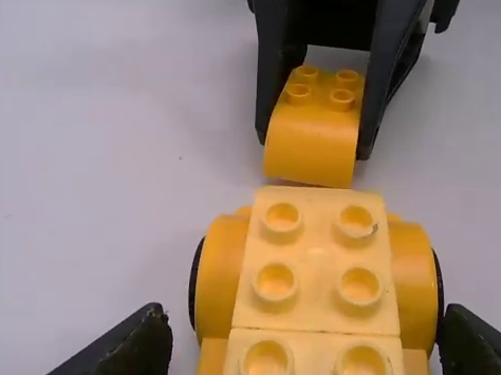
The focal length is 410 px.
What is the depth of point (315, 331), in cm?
7.4
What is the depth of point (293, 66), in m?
0.172
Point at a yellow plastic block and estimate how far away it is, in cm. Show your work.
Position in the image: (313, 131)
Edge pixels: (270, 120), (357, 130)
Span in pixels = sqrt((357 - 270)**2 + (130 - 120)**2) = 88 px
Physical span ~ 3.1 cm
Distance = focal length * physical span / span in pixels = 410 * 3.1 / 88 = 14.4 cm
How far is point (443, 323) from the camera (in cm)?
9.2
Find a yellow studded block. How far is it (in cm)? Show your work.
Position in the image: (317, 252)
Edge pixels: (244, 255), (391, 264)
Span in pixels = sqrt((391 - 244)**2 + (264 - 255)**2) = 147 px
Physical span ~ 3.1 cm
Distance = focal length * physical span / span in pixels = 410 * 3.1 / 147 = 8.6 cm
